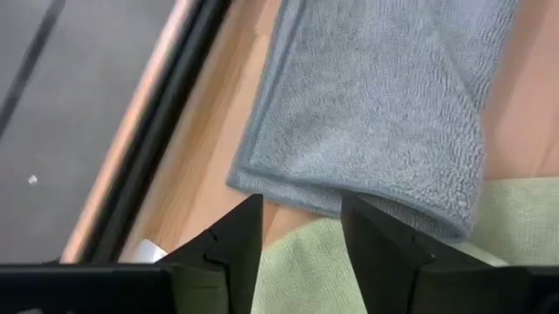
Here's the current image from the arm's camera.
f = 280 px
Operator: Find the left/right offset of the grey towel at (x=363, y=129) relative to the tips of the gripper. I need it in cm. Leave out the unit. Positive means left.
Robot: -4.3
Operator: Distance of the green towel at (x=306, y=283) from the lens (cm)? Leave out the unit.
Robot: 17.9
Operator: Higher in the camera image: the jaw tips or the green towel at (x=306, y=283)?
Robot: the jaw tips
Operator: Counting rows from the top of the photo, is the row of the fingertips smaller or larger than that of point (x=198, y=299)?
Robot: smaller
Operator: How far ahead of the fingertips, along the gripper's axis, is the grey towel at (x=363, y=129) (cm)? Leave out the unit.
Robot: 8.4
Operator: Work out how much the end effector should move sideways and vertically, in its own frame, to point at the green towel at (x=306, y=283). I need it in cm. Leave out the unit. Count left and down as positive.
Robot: (-0.5, 8.0)
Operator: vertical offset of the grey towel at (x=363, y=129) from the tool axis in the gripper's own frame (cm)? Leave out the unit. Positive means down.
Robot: -1.1
